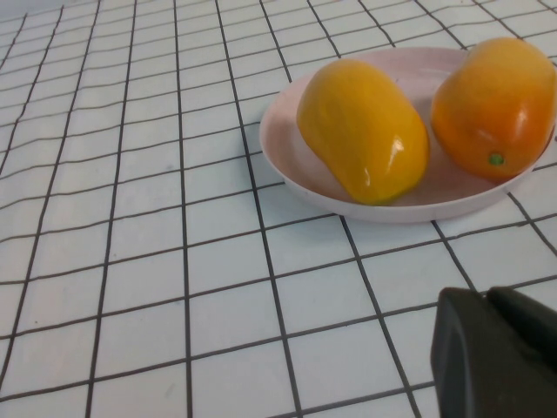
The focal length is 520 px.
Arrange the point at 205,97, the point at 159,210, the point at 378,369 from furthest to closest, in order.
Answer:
the point at 205,97 → the point at 159,210 → the point at 378,369

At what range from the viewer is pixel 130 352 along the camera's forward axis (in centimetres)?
27.3

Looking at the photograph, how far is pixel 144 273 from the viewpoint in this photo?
312 millimetres

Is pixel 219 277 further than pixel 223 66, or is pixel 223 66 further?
pixel 223 66

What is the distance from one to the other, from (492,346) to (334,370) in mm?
170

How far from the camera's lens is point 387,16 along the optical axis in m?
0.509

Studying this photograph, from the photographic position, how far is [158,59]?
0.522 m

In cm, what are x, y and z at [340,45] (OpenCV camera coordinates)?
(5.9, -15.6, 48.1)

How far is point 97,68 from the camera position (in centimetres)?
52.9

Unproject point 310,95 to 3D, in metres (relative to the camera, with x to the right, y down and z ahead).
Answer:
(0.022, -0.075, 0.325)

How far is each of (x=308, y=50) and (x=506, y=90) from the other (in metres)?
0.243

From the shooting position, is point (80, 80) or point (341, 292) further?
point (80, 80)

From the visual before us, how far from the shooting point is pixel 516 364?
0.078m

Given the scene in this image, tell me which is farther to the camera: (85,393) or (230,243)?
(230,243)

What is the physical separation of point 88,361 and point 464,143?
229 millimetres

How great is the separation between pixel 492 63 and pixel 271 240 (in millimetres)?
159

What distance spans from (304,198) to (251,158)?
0.073m

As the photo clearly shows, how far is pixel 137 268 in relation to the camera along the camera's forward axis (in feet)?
1.037

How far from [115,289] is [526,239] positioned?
230 mm

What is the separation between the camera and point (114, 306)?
298mm

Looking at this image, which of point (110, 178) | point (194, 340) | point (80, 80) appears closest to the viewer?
point (194, 340)

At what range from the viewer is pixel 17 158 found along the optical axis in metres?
0.430

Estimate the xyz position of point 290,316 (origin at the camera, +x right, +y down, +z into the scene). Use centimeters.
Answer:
(0.8, 5.2, 27.2)
